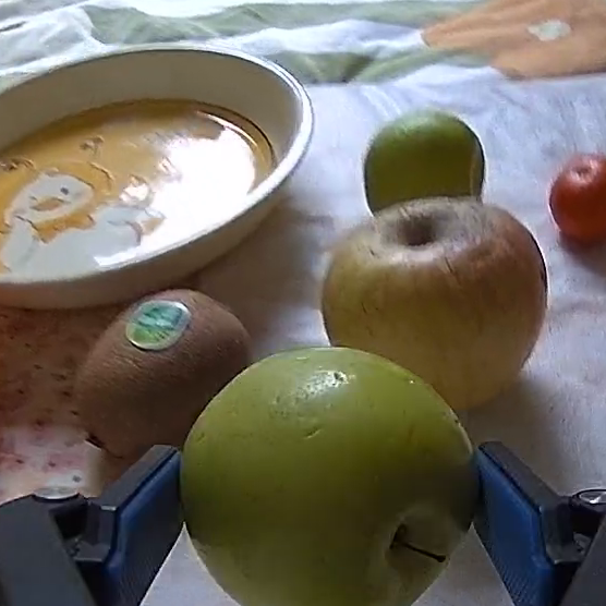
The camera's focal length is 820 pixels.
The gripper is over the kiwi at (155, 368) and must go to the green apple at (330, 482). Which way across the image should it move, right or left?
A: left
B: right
B
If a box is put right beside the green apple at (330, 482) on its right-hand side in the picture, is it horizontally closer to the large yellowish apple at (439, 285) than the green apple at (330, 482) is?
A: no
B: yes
B
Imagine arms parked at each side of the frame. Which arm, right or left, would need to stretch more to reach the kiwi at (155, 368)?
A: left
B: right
B
